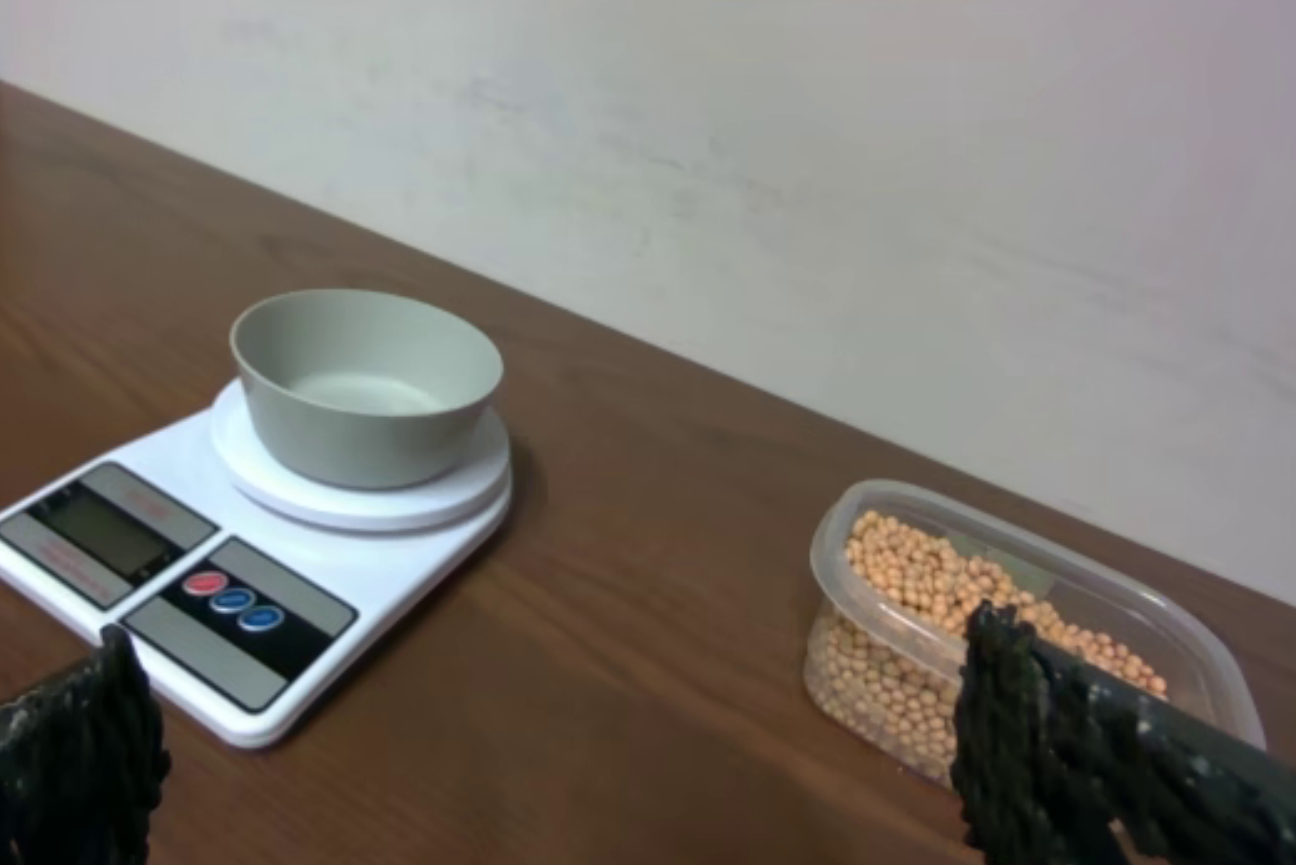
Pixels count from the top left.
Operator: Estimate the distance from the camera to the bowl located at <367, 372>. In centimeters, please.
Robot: The bowl located at <367, 372> sits about 41.5 cm away.
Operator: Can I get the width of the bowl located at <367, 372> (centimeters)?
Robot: About 10.9 cm.
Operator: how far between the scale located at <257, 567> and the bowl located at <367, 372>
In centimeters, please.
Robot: ~12.8 cm
